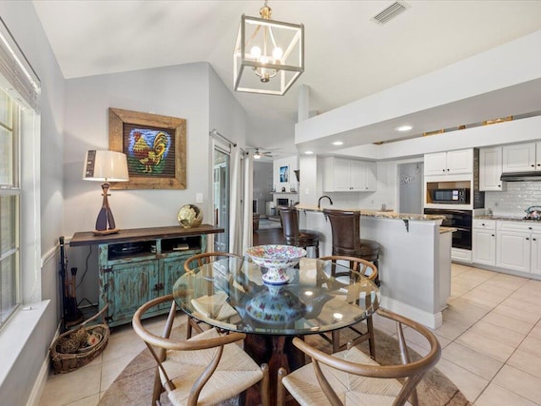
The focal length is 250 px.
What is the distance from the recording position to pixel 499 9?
2161 millimetres

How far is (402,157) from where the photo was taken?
18.8ft

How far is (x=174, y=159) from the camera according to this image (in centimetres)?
297

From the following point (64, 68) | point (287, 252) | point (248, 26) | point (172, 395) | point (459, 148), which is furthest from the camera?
point (459, 148)

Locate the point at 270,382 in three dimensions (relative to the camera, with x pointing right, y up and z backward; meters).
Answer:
(0.00, -0.99, -1.40)

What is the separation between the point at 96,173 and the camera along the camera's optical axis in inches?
84.8

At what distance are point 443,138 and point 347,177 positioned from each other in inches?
74.3

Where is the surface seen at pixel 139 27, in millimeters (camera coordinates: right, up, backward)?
(-1091, 1455, -2059)

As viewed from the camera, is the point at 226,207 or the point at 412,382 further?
the point at 226,207

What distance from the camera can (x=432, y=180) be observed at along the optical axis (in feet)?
17.0

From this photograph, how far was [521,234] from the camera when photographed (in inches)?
162

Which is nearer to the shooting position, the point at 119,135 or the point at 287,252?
the point at 287,252

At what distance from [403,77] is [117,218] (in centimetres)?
386

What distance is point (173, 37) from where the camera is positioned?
2.39m

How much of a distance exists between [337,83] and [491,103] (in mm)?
1908

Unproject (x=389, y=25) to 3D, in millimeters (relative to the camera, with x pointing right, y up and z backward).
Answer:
(1116, 1679, -2450)

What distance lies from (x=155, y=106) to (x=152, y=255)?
1.67 metres

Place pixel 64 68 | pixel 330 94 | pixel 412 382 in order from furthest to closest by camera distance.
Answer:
1. pixel 330 94
2. pixel 64 68
3. pixel 412 382

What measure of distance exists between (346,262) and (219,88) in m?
2.94

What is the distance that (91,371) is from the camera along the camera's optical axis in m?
1.77

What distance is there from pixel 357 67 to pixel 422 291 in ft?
8.79

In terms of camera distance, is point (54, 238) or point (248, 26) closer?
point (54, 238)

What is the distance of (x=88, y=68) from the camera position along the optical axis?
7.72 feet
